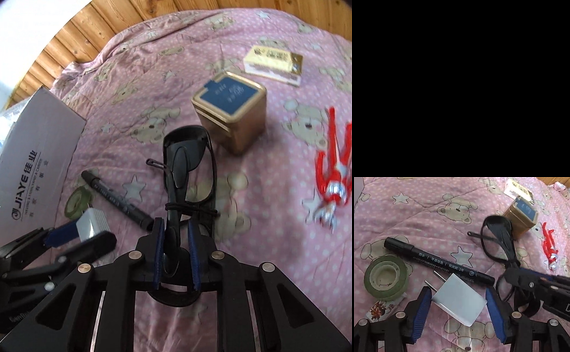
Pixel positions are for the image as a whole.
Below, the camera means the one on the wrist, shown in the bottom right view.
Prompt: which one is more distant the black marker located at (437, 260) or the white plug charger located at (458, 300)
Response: the black marker

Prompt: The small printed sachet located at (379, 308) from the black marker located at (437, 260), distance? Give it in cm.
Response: roughly 8.0 centimeters

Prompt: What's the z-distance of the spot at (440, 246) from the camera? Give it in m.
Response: roughly 0.158 meters

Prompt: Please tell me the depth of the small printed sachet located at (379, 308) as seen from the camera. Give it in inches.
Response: roughly 4.1 inches

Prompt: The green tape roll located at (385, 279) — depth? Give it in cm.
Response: roughly 12.4 centimeters

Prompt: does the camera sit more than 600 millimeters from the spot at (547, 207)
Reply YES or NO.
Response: NO

